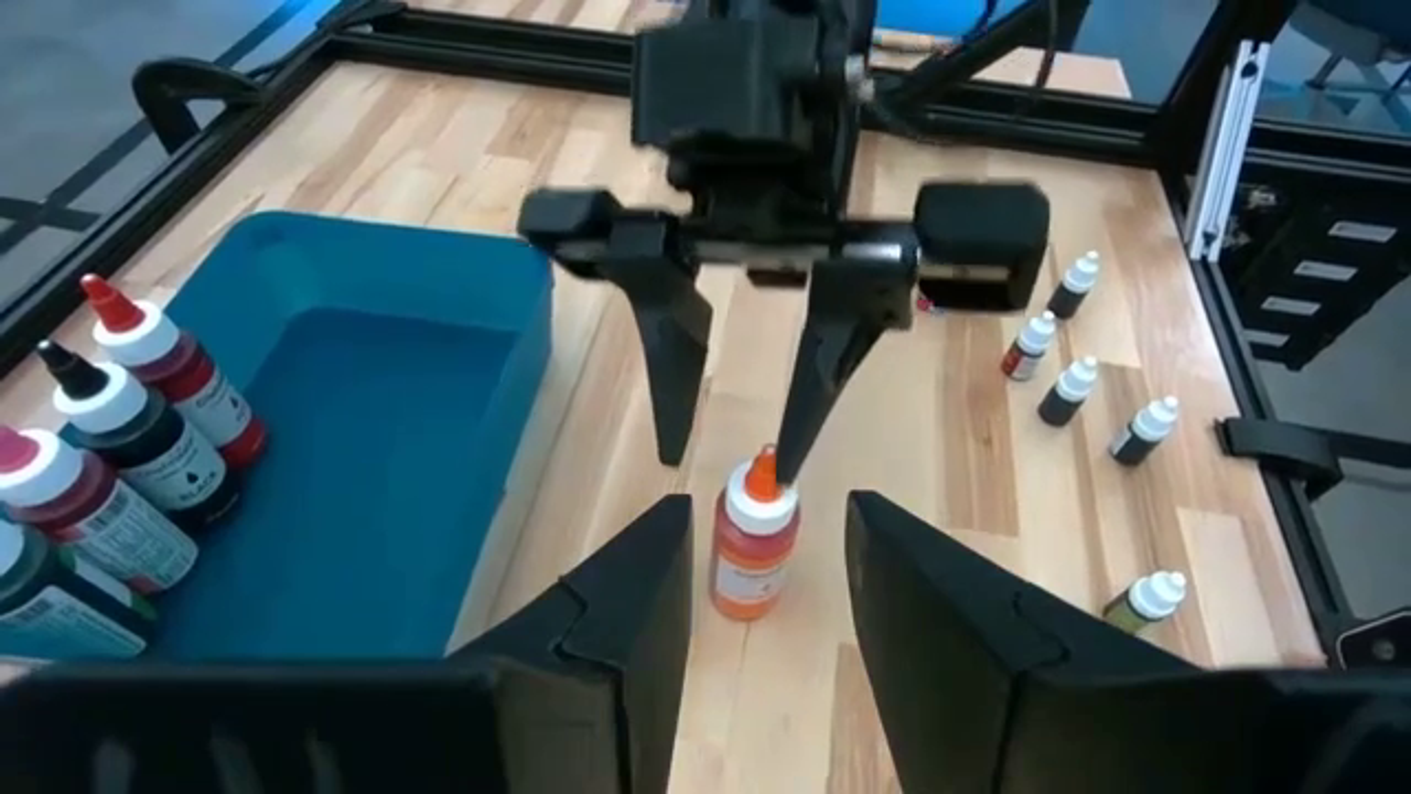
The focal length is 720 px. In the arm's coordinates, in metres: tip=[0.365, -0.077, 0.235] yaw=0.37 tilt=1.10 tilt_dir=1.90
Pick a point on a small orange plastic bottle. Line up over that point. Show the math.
Small orange plastic bottle: at (752, 543)
Going straight down, the gripper lands: below the picture
Gap right in the picture: about 0.015 m
Gap up in the picture: about 0.084 m
Picture right, in the arm's axes = (cos(yaw), sin(yaw)) = (cos(0.37), sin(0.37)) = (0.932, 0.362)
Picture up, in the arm's axes = (-sin(yaw), cos(yaw)) = (-0.362, 0.932)
Move = gap right * picture right + gap up * picture up = 0.015 * (0.932, 0.362) + 0.084 * (-0.362, 0.932) = (-0.016, 0.084) m
Goal = tip + move = (0.365, -0.077) + (-0.016, 0.084) = (0.349, 0.007) m
Length of the move = sqrt((-0.016)^2 + 0.084^2) = 0.086 m
Already lined up (within 0.02 m)? 0.086 >= 0.02, so no
